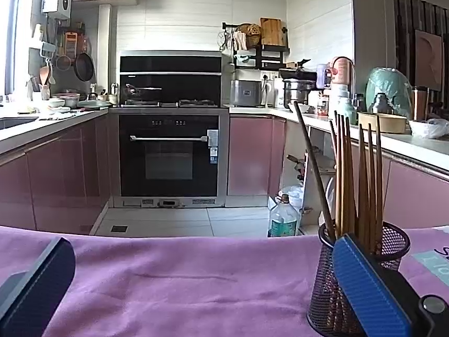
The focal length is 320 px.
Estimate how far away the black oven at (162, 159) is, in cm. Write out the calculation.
Real size ≈ 73.1 cm
Opposite edges: (121, 159), (217, 159)
Size in the image = 217 − 121 = 96 px
Depth = focal length × real size ÷ size in the image = 320 × 73.1 ÷ 96 = 243.7 cm
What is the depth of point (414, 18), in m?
2.956
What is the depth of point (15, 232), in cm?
41.1
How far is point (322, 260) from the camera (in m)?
0.276
